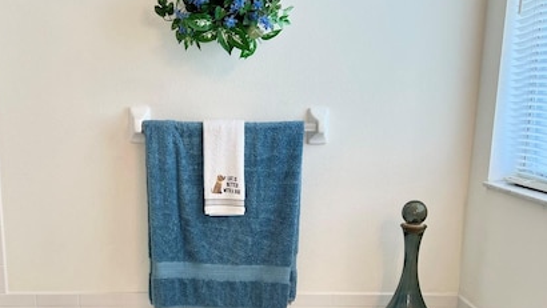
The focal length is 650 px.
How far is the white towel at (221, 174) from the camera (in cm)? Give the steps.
Edge pixels: (223, 119), (224, 216)
True size: about 28.5 cm
Apparent size = sqrt((224 - 223)^2 + (216 - 119)^2) = 97 px
Distance = focal length * true size / apparent size = 650 * 28.5 / 97 = 191.0 cm
